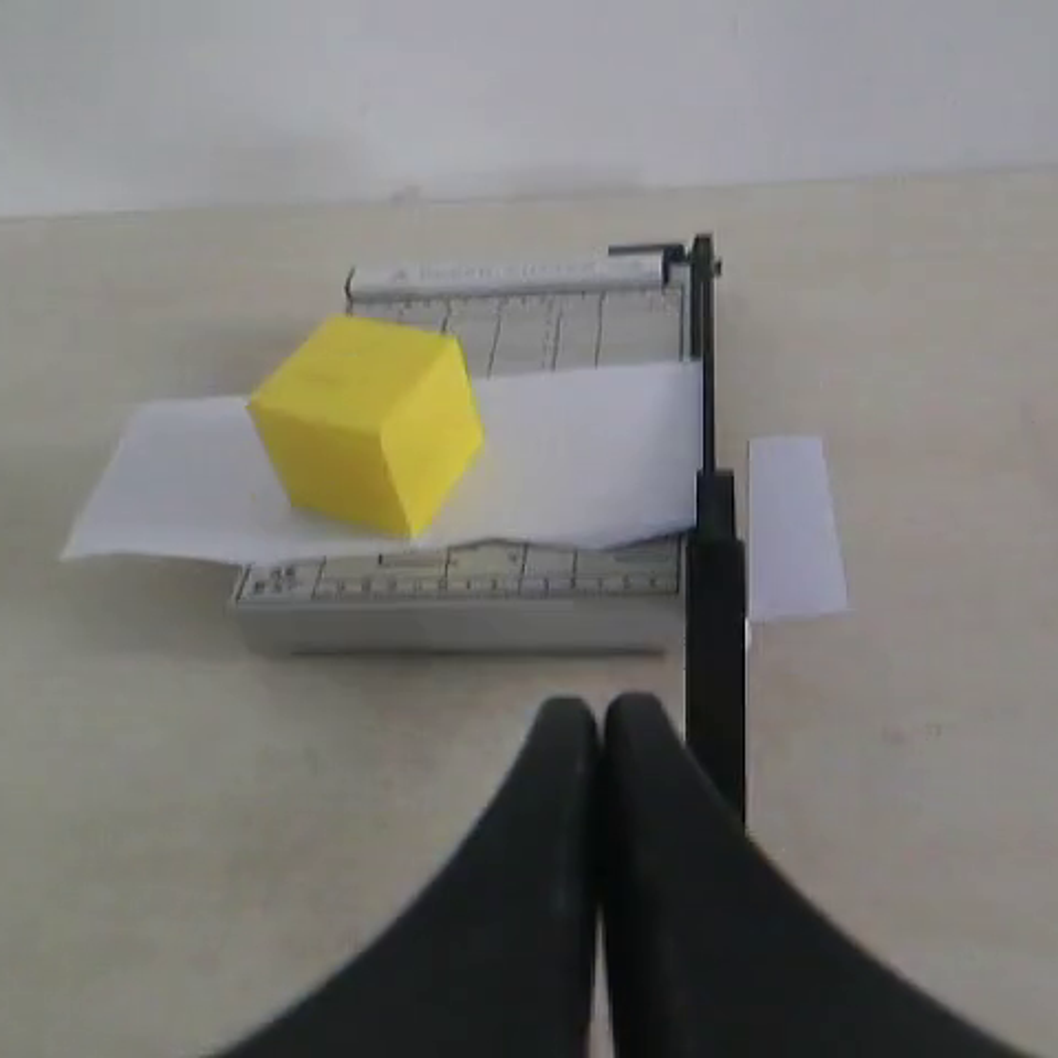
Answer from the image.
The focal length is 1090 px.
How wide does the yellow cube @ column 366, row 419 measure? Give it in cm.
I'd estimate 9.7 cm.
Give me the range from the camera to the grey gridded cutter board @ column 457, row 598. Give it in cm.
Looks like 41.1 cm.
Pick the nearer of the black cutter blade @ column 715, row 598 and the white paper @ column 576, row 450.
The black cutter blade sits closer.
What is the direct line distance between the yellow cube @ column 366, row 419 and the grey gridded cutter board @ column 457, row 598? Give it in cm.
The distance is about 7.5 cm.
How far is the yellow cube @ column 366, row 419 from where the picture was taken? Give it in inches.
About 15.8 in from the camera.
